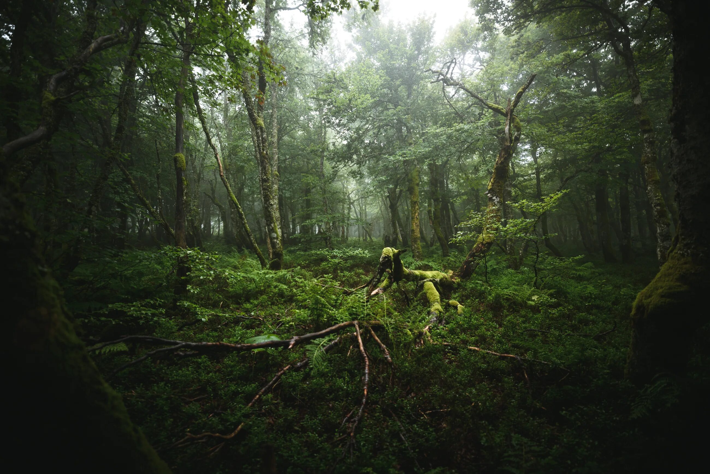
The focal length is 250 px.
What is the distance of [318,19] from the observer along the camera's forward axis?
237 inches

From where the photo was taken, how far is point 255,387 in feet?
11.2

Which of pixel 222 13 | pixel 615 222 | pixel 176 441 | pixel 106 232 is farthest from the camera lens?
pixel 615 222

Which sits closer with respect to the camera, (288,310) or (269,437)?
(269,437)

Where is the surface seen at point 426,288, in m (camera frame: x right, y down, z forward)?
(1.88, 1.36, 6.59)

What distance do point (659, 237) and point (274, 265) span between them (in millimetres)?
12232

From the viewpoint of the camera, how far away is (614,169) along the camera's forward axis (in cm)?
1454

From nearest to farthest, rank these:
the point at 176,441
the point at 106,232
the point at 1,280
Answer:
the point at 1,280 < the point at 176,441 < the point at 106,232

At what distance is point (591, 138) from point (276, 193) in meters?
13.6

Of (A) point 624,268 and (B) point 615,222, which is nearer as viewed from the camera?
(A) point 624,268

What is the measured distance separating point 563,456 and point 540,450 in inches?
10.7

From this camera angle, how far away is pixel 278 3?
11.6 m

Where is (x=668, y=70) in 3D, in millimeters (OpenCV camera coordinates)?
(14235, -7567, 11328)

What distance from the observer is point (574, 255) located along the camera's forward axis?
700 inches

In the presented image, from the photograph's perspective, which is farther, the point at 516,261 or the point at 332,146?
the point at 332,146

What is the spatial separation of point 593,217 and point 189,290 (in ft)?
123

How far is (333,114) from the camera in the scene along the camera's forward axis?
527 inches

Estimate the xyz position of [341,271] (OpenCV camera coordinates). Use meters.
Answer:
(-0.56, 1.47, 10.56)

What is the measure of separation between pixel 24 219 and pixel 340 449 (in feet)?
9.49

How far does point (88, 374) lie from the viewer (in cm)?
126

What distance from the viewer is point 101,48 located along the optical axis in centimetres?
550

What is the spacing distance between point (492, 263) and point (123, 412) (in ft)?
36.0

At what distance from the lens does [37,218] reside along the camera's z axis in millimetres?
6867
